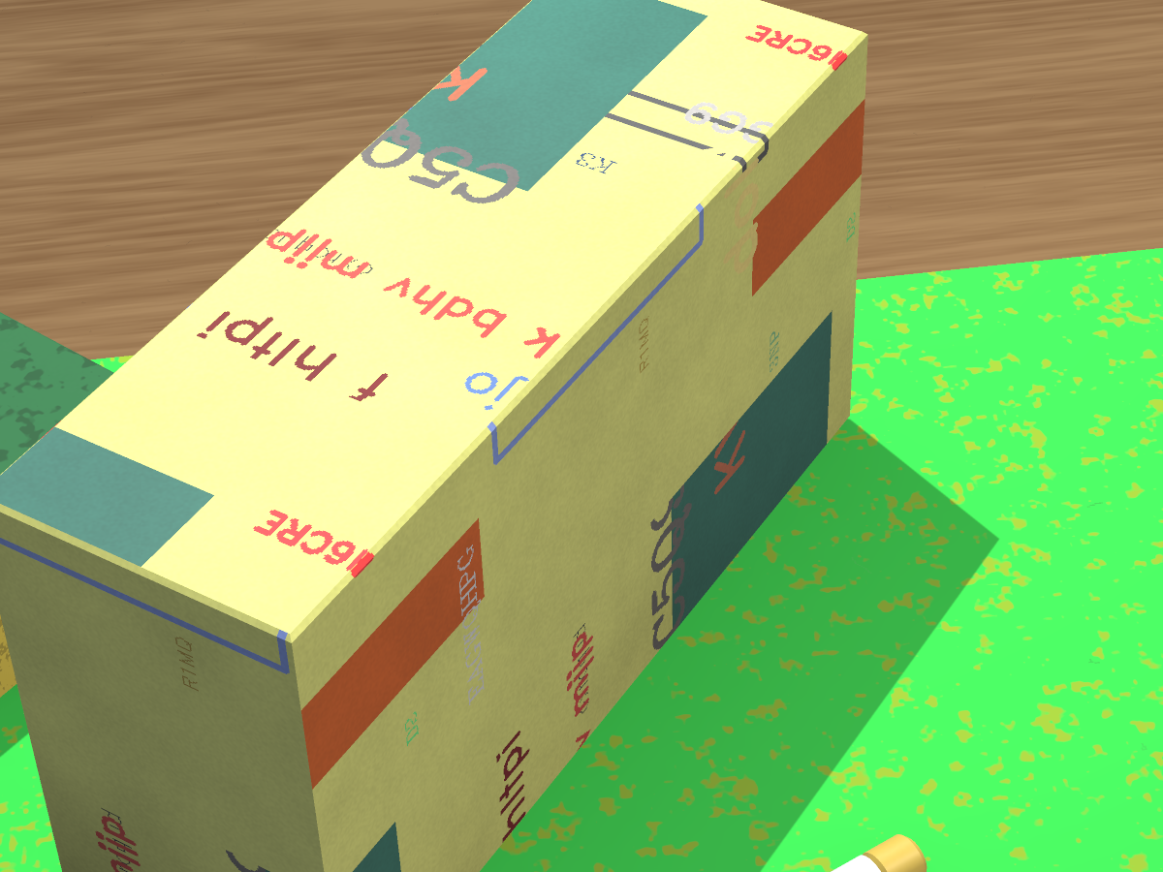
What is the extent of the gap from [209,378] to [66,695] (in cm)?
5.5

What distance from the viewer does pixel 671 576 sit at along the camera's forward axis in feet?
1.67

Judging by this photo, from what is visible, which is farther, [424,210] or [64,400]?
[64,400]

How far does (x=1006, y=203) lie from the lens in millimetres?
2159

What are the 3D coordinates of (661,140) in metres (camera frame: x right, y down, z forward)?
(0.014, -0.051, 0.477)

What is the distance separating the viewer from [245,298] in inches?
17.64

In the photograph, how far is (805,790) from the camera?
0.49 m

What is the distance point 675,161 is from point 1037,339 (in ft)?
0.45

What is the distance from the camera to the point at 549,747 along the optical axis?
48.5 cm

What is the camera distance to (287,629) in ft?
1.29

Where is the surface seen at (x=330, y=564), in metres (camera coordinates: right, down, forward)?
(-0.037, 0.019, 0.402)

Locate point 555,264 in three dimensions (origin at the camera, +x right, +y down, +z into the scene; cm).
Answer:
(-0.4, -2.8, 45.2)

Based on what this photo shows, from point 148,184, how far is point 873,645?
69.22 inches

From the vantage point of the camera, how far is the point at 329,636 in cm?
40.0

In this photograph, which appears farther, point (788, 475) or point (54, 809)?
point (788, 475)

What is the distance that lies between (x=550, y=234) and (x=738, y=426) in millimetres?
70

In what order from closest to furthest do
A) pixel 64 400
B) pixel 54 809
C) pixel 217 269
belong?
pixel 54 809 → pixel 64 400 → pixel 217 269

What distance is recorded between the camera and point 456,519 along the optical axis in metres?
0.42

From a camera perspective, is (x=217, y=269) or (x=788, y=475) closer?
(x=788, y=475)

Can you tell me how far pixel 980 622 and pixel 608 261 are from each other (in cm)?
11.6

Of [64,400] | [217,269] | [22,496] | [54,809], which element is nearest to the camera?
[22,496]

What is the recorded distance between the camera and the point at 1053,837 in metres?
0.48

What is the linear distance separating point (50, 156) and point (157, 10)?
221mm
